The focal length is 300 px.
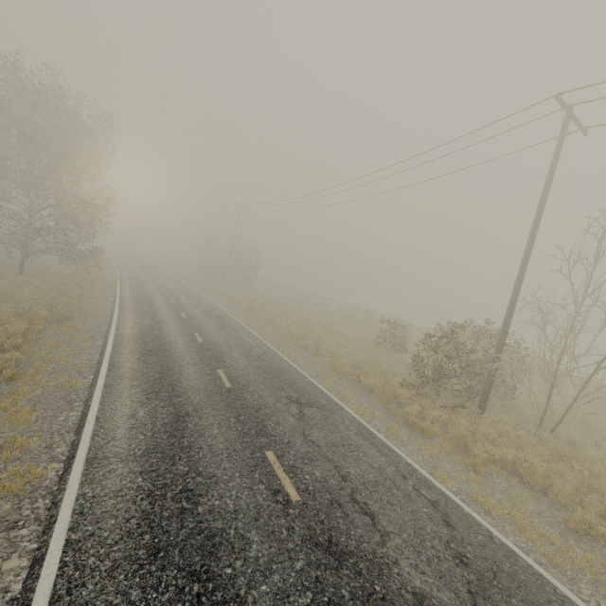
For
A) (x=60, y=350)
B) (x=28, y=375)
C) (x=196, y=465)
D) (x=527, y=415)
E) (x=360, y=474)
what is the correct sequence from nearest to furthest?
1. (x=196, y=465)
2. (x=360, y=474)
3. (x=28, y=375)
4. (x=60, y=350)
5. (x=527, y=415)

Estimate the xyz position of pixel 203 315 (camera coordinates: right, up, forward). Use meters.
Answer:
(-6.61, -0.85, 20.05)

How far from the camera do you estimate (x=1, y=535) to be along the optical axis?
4.39 metres

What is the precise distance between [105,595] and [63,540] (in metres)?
1.17

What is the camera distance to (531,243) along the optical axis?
1164cm

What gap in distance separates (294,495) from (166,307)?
17665 mm

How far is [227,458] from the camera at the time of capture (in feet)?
21.3

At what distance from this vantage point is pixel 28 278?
21453 mm

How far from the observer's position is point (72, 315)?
593 inches

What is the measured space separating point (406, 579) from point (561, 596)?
2676 mm

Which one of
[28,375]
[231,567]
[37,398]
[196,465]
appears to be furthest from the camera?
[28,375]

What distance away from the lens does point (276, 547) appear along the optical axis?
4672 mm

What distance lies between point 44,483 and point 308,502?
15.4ft

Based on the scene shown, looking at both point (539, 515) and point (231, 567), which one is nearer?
point (231, 567)

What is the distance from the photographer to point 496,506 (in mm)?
6789

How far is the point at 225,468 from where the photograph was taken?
6203mm

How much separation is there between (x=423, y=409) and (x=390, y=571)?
8044 millimetres

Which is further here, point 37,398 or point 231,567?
point 37,398

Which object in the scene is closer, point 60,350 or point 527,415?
point 60,350

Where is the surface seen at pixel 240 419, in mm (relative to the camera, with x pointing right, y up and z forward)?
(-1661, -3133, 8117)

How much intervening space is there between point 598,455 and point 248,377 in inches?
470

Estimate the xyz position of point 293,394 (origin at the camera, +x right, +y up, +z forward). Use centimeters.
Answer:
(-34, -315, 1045)
